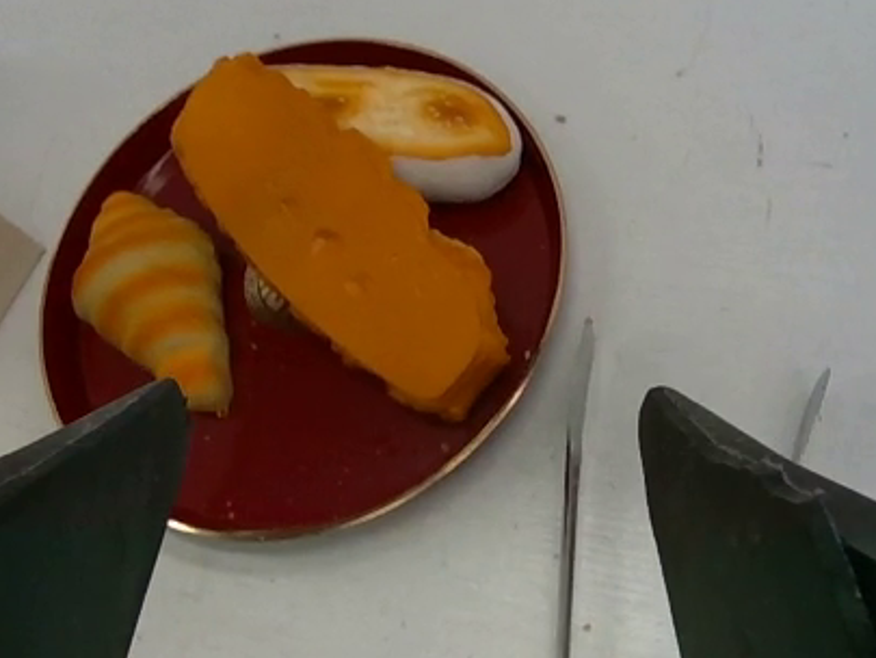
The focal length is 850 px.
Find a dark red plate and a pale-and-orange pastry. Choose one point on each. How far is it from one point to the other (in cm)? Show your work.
Dark red plate: at (312, 451), depth ~ 43.8 cm
Pale-and-orange pastry: at (146, 286), depth ~ 44.8 cm
Offset across the image ~ 12.4 cm
Depth offset = 44.8 - 43.8 = 1.0 cm
Total distance = sqrt(offset across the image**2 + depth offset**2) = sqrt(12.4**2 + 1.0**2) = 12.4 cm
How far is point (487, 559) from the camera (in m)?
0.401
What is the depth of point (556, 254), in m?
0.433
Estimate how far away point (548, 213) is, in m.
0.456
